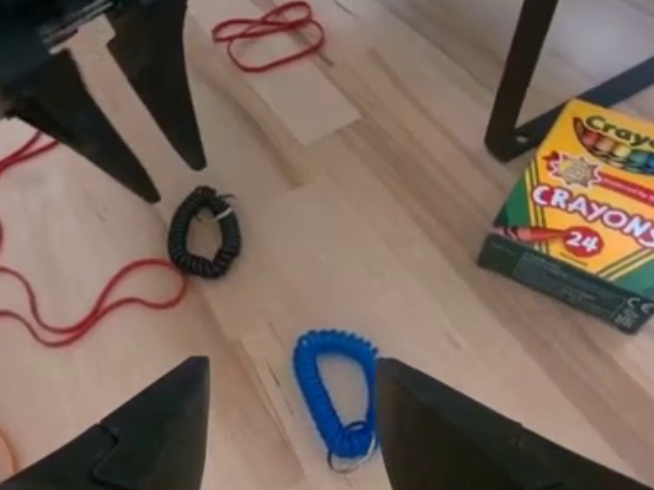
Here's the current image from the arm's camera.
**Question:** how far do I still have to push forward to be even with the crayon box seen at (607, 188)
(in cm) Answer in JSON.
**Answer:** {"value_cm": 14.5}

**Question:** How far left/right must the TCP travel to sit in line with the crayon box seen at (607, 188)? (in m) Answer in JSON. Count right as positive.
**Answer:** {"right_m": 0.149}

